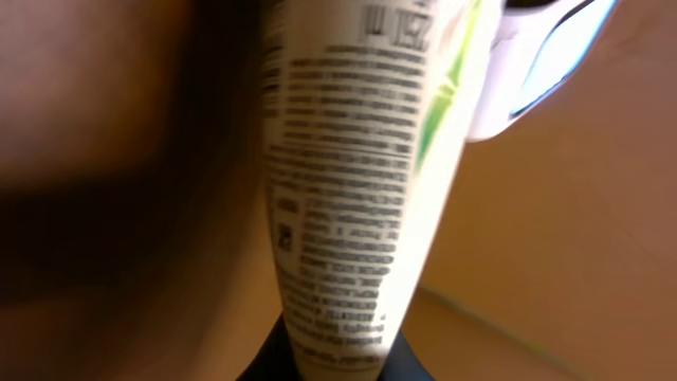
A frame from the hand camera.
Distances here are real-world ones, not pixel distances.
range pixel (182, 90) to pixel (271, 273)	9.6 cm.
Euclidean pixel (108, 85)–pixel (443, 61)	6.0 cm.
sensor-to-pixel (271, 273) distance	15.1 cm.
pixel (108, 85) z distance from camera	6.1 cm.
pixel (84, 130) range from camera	6.1 cm.
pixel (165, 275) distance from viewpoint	9.4 cm.
